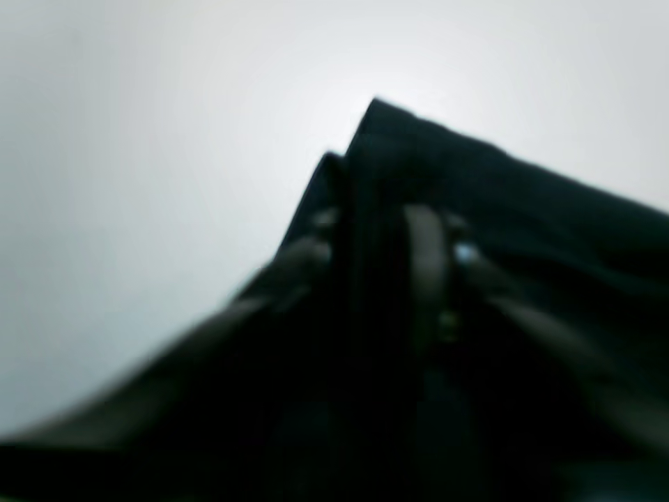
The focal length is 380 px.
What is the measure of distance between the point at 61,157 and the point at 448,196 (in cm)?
13.9

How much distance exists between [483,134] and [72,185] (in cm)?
15.6

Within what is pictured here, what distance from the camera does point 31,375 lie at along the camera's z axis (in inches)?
5.02

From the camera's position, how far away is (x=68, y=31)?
151 mm

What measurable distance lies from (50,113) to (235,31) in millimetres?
73

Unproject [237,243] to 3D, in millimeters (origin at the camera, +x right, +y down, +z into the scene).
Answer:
(-34, -3, 140)

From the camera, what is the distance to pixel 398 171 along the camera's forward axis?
0.475 ft

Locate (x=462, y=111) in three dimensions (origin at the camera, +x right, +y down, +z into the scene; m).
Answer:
(0.056, -0.061, 0.159)

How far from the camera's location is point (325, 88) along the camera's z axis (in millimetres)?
156

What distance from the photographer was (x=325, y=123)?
15.2 cm

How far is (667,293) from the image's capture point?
5.61 inches

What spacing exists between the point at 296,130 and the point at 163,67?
0.178 feet

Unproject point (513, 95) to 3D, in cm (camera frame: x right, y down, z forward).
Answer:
(8.1, -7.0, 16.3)

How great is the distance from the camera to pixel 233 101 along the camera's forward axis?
151 mm

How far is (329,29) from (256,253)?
0.10 m

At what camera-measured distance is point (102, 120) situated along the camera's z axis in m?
0.15

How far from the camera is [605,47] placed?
17.5cm

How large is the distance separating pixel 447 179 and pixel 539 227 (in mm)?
43
